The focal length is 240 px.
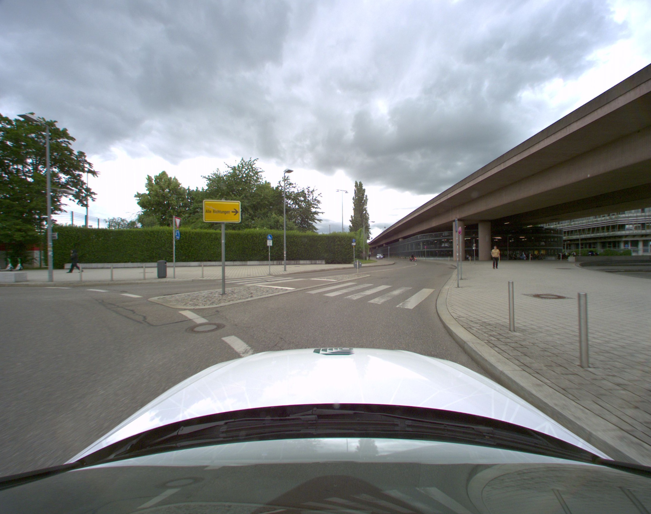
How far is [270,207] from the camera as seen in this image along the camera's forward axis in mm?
35027

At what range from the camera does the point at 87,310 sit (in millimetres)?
6606

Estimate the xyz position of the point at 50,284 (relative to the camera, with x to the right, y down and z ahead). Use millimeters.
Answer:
(-14017, 1445, 12221)

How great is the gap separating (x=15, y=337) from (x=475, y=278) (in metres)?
16.6

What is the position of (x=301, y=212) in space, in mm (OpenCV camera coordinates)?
(-3745, -5529, 31949)

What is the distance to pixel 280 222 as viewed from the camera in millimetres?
30121

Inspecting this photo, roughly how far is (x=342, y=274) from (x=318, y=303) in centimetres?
1076

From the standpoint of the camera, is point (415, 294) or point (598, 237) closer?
point (415, 294)

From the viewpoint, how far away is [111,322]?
5.47 meters

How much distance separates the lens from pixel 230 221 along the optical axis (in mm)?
9266

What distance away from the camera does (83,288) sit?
11.5 metres

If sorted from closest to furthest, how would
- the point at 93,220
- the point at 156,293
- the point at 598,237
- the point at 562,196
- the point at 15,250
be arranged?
the point at 156,293 → the point at 15,250 → the point at 562,196 → the point at 93,220 → the point at 598,237

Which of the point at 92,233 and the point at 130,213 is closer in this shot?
the point at 92,233

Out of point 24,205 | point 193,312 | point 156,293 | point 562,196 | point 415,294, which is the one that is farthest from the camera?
point 562,196

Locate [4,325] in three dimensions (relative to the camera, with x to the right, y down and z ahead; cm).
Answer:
(-692, 146, 517)

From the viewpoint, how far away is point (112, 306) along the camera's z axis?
7168mm

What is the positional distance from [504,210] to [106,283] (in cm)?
4624

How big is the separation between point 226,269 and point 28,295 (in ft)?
40.4

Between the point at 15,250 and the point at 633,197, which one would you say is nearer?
the point at 15,250

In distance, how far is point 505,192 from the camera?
105ft

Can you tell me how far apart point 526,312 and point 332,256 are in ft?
84.4

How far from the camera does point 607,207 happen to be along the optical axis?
3522 cm

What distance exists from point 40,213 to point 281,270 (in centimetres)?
2263
